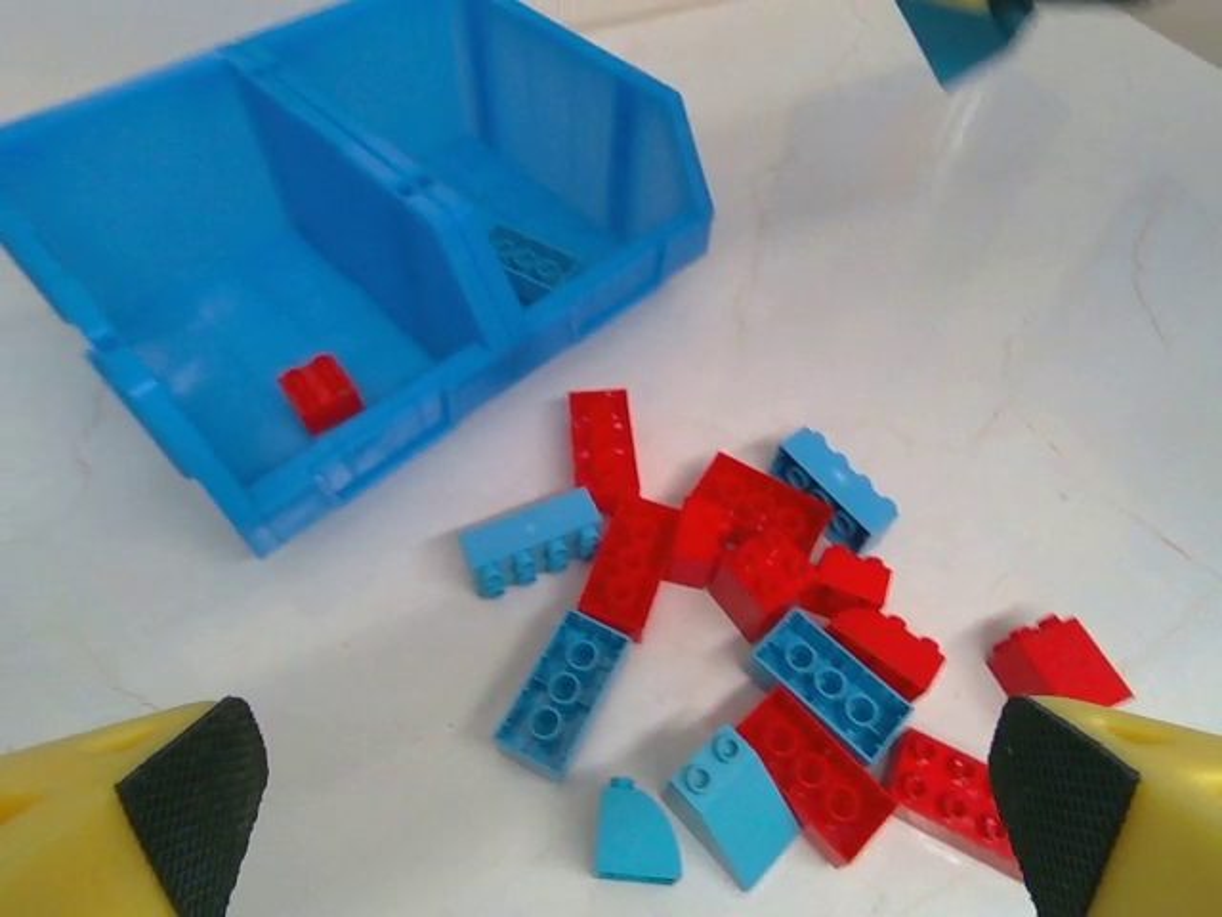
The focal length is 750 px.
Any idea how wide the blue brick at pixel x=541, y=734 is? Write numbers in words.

three centimetres

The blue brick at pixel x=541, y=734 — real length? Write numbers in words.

seven centimetres

